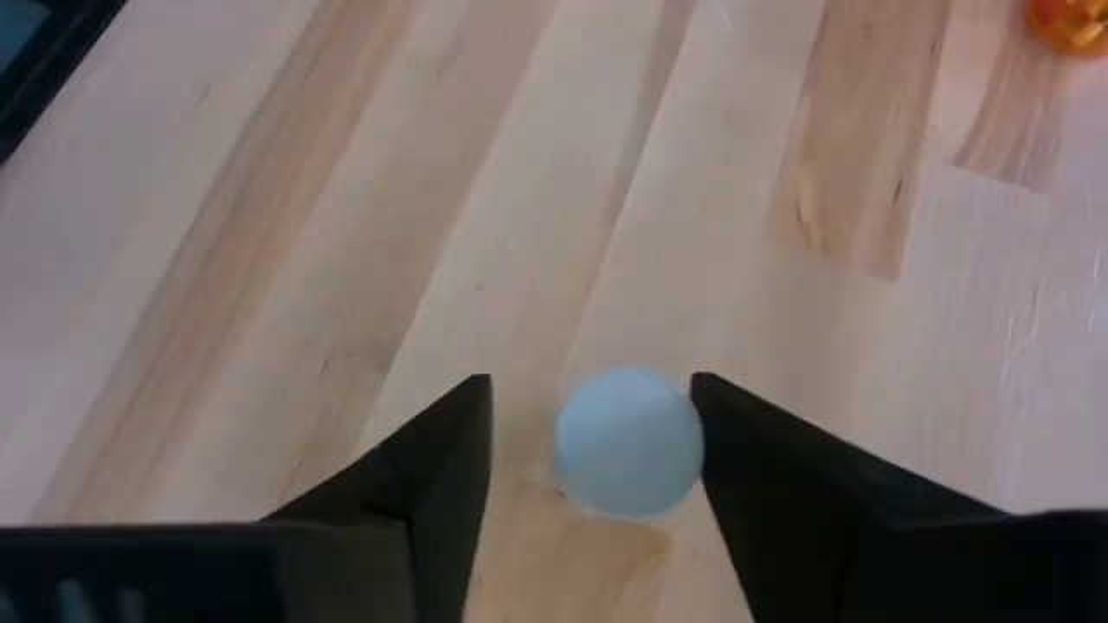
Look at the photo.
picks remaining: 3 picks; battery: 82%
gripper aperture needed for the object located at (x=631, y=440)? Answer: It's about 2.5 centimeters across.
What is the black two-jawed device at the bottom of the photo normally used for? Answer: Gripping and picking up objects
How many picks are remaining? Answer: 3 picks
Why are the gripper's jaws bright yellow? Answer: The gripper's jaws are not yellow; they are black.
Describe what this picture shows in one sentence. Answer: A round, pale blue object sits between the two black jaws of a gripper over a light wooden surface, with part of a shiny orange item at the top right and a dark-edged object at the top left.
